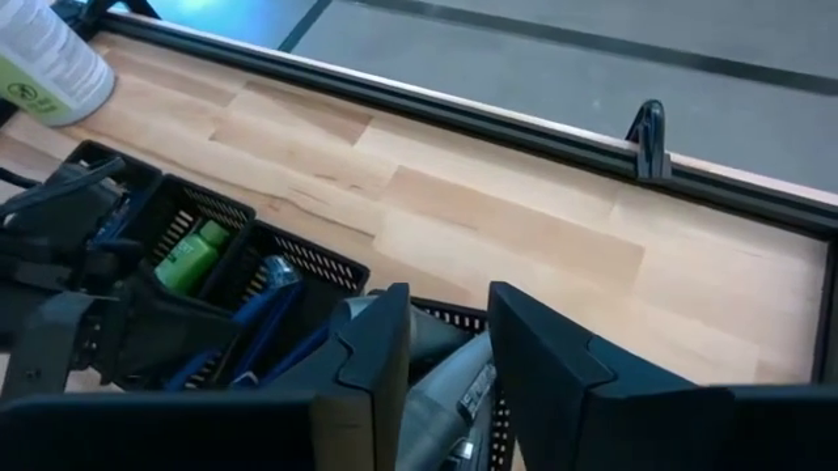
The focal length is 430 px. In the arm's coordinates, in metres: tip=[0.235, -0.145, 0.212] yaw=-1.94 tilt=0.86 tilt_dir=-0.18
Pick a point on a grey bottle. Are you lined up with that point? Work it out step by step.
Grey bottle: pixel (439, 385)
Where the gripper would land, going straight down: (498, 402)
Gap right in the image ≈ -0.030 m
Gap up in the image ≈ 0.001 m
Image right, in the arm's axes = (cos(yaw), sin(yaw)) = (cos(-1.94), sin(-1.94)) = (-0.361, -0.933)
Image up, in the arm's axes = (-sin(yaw), cos(yaw)) = (0.933, -0.361)
Move = gap right * image right + gap up * image up = -0.030 * (-0.361, -0.933) + 0.001 * (0.933, -0.361) = (0.012, 0.028) m
New position = tip + move = (0.235, -0.145) + (0.012, 0.028) = (0.247, -0.117) m
Distance to move = sqrt(0.012^2 + 0.028^2) = 0.030 m
Lined up (within 0.02 m)? 0.030 >= 0.02, so no
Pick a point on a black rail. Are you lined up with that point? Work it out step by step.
Black rail: pixel (432, 111)
Where the gripper would land, going straight down: (498, 402)
Gap right in the image ≈ -0.040 m
Gap up in the image ≈ 0.262 m
Image right, in the arm's axes = (cos(yaw), sin(yaw)) = (cos(-1.94), sin(-1.94)) = (-0.361, -0.933)
Image up, in the arm's axes = (-sin(yaw), cos(yaw)) = (0.933, -0.361)
Move = gap right * image right + gap up * image up = -0.040 * (-0.361, -0.933) + 0.262 * (0.933, -0.361) = (0.259, -0.057) m
New position = tip + move = (0.235, -0.145) + (0.259, -0.057) = (0.494, -0.202) m
Distance to move = sqrt(0.259^2 + (-0.057)^2) = 0.265 m
Lined up (within 0.02 m)? 0.265 >= 0.02, so no
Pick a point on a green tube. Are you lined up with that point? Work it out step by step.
Green tube: pixel (194, 255)
Where the gripper would land, going straight down: (498, 402)
Gap right in the image ≈ -0.246 m
Gap up in the image ≈ 0.117 m
Image right, in the arm's axes = (cos(yaw), sin(yaw)) = (cos(-1.94), sin(-1.94)) = (-0.361, -0.933)
Image up, in the arm's axes = (-sin(yaw), cos(yaw)) = (0.933, -0.361)
Move = gap right * image right + gap up * image up = -0.246 * (-0.361, -0.933) + 0.117 * (0.933, -0.361) = (0.198, 0.187) m
New position = tip + move = (0.235, -0.145) + (0.198, 0.187) = (0.433, 0.042) m
Distance to move = sqrt(0.198^2 + 0.187^2) = 0.272 m
Lined up (within 0.02 m)? 0.272 >= 0.02, so no
